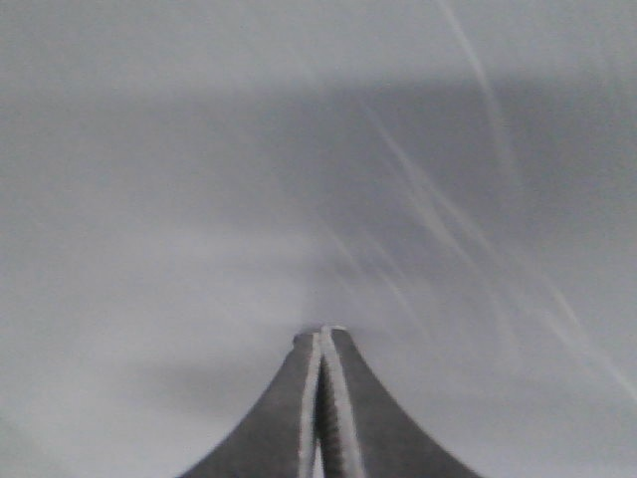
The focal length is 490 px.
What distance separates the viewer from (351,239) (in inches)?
6.32

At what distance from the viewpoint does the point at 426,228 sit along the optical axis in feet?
0.532

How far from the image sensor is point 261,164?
15.8cm

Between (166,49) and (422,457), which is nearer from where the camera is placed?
(422,457)

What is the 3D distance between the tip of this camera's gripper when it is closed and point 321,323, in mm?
57

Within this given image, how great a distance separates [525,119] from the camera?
145 millimetres

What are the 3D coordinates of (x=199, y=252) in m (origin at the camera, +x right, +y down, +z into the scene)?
(-0.044, 0.008, 0.173)

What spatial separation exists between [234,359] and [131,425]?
71 mm

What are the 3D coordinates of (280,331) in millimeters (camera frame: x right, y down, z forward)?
(-15, 37, 177)

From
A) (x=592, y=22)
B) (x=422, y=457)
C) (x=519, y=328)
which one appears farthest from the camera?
(x=519, y=328)

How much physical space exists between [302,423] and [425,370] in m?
0.117

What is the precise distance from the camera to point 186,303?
7.18 inches

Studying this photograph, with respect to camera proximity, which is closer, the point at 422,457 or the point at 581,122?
the point at 422,457

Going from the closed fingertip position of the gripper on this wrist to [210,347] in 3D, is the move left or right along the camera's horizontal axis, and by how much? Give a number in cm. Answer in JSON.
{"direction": "left", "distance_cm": 4.3}

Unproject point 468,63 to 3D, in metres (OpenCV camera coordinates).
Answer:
(0.042, -0.047, 0.140)

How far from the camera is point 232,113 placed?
154 millimetres

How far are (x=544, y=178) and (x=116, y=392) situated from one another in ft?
0.618

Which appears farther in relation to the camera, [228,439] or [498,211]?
[498,211]

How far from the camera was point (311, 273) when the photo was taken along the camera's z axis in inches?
6.59

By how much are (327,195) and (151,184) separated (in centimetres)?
6.1

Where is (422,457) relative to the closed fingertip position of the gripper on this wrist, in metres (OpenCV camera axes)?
(0.013, -0.001, -0.051)

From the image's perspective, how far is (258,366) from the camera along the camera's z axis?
184mm

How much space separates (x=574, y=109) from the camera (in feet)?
0.463

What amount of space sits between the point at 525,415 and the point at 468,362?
0.109ft

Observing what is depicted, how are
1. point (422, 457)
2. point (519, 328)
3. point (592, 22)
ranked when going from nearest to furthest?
point (422, 457) < point (592, 22) < point (519, 328)

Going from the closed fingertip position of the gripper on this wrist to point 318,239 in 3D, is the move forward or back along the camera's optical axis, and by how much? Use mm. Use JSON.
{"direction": "forward", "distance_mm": 45}

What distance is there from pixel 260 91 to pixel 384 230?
0.194 feet
